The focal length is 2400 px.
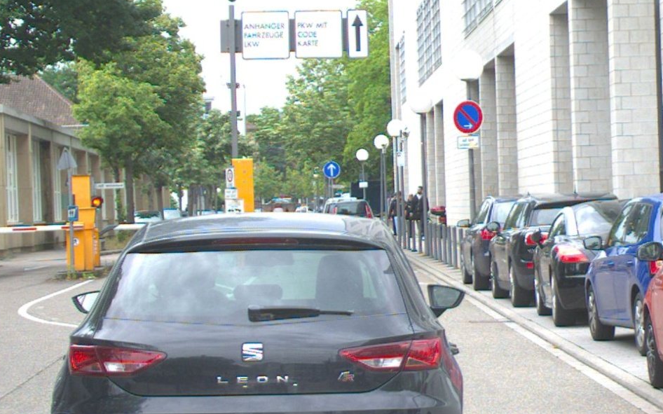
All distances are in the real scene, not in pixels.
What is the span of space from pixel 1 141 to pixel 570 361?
5966 cm

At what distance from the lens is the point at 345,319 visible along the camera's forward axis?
9.34m

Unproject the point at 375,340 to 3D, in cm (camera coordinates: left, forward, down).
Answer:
(-17, 932, 51)

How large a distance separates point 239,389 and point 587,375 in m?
10.5

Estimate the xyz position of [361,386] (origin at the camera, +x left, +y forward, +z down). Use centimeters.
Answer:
(-12, 925, 69)

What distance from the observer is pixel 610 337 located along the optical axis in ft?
77.9

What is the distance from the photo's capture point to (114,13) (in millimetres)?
65631

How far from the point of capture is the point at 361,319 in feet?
30.7

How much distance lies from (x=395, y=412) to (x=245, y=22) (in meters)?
43.0

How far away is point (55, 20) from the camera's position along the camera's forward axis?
218 ft

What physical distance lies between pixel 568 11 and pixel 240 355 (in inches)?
1479

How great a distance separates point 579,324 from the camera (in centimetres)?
2590

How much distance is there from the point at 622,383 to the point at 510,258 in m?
15.6

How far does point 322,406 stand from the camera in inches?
362

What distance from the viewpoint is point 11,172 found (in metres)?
79.3

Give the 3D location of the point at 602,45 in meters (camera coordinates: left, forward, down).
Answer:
(-4.75, 42.03, -2.82)

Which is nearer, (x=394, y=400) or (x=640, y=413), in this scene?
(x=394, y=400)

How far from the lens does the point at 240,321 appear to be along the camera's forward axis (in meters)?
9.25

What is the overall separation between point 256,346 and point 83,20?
2101 inches
